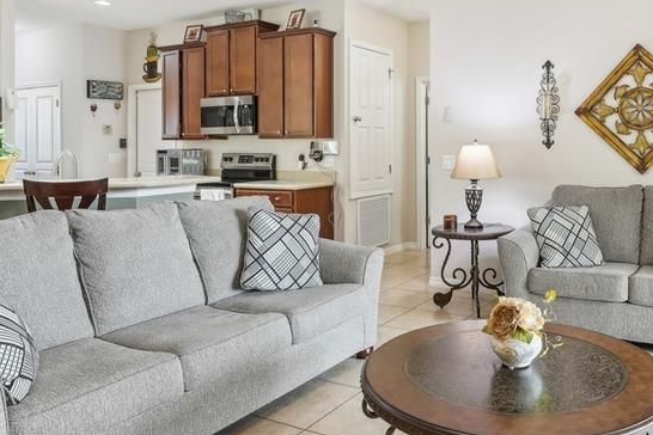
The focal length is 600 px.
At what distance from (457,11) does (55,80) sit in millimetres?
4989

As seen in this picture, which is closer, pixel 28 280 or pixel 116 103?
pixel 28 280

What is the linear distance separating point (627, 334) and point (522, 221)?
1.39 metres

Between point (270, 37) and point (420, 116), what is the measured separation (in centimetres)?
188

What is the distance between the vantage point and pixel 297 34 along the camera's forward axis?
577cm

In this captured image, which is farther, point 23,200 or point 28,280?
point 23,200

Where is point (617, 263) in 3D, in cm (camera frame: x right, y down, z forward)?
(189, 31, 372)

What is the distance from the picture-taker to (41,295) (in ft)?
8.55

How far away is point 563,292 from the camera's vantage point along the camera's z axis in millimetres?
3525

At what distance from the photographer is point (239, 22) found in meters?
6.23

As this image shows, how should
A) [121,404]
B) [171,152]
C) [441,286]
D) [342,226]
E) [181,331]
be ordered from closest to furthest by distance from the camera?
[121,404] < [181,331] < [441,286] < [342,226] < [171,152]

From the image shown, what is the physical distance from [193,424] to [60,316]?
0.68 metres

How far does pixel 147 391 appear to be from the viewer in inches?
91.4

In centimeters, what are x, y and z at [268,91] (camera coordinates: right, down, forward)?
(-55, -127, 610)

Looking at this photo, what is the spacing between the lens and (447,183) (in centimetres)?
498

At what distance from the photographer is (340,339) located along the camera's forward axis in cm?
325

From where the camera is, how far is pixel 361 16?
5.95 metres

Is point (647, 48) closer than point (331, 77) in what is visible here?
Yes

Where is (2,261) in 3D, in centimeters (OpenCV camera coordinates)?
(-119, 15, 255)

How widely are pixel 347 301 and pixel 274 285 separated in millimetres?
385

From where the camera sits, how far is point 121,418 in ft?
7.42

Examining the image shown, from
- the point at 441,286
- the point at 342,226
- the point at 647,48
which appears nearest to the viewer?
the point at 647,48

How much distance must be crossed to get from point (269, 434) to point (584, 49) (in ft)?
11.0
